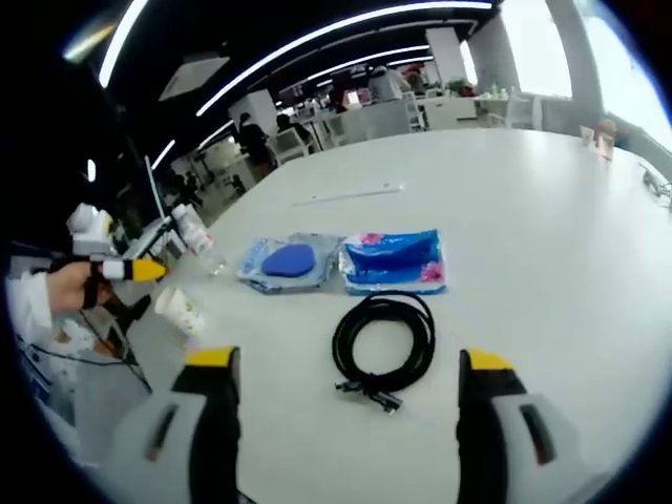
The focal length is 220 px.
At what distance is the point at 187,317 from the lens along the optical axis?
0.985ft

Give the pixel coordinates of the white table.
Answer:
(536,242)

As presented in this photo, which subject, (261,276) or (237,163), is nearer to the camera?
(261,276)

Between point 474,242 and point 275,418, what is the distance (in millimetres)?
336

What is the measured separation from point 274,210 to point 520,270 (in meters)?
0.608

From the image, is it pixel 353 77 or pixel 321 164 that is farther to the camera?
pixel 353 77

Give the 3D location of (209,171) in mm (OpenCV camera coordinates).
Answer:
(-3576, -2178, 4665)

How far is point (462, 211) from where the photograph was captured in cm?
33.5

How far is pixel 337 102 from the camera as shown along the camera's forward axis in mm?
2079

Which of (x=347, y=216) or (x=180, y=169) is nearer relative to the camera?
(x=347, y=216)

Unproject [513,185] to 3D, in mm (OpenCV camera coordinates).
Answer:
(352, -146, 345)

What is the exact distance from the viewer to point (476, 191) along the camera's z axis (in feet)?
1.207

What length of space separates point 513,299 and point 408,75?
519.3 cm

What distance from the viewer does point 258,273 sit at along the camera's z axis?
0.374 meters

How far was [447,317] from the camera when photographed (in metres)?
0.211

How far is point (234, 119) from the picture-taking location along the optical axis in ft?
15.131

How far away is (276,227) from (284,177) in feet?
1.579

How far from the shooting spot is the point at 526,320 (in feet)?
0.544
